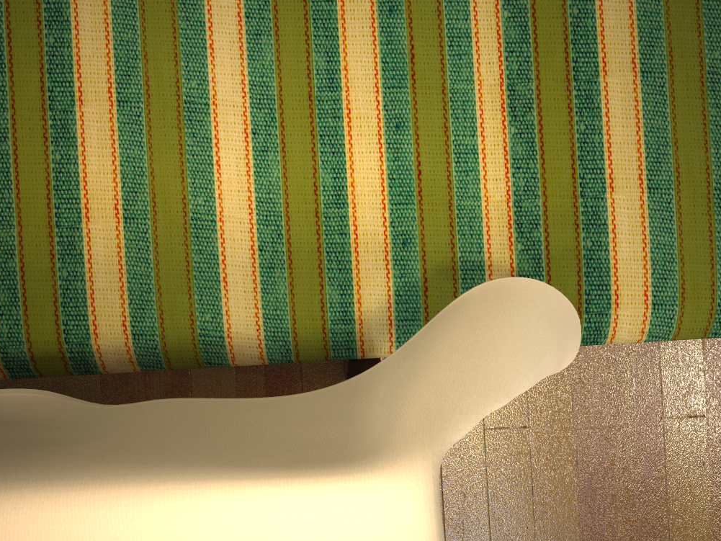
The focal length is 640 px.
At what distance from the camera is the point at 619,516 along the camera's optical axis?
127 cm

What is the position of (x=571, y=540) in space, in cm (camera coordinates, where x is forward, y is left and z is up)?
(127, -42, -54)

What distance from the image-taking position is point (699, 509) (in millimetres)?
1272

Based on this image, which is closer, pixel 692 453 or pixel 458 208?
pixel 458 208

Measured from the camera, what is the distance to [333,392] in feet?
2.43

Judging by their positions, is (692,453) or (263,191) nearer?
(263,191)

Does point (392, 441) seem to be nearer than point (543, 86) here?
Yes

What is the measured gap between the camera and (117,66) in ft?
3.03

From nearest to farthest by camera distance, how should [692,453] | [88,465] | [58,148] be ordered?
[88,465] → [58,148] → [692,453]

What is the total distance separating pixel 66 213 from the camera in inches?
36.4

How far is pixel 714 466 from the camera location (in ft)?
4.18

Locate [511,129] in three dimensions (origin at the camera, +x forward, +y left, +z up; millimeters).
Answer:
(927, -219, 205)

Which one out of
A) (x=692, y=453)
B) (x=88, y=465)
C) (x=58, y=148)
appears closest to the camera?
(x=88, y=465)

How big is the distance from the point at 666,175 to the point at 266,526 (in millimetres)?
748

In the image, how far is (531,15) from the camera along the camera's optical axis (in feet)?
3.04

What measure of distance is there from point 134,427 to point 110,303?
0.32 m

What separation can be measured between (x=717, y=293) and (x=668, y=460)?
49 cm

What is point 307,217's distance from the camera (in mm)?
926

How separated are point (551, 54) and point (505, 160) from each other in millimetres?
168

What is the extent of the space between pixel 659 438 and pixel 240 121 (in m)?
1.01

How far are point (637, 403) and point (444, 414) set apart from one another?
856mm

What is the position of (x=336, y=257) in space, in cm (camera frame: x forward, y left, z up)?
(93, 3, 2)

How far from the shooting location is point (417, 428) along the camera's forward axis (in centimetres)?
56
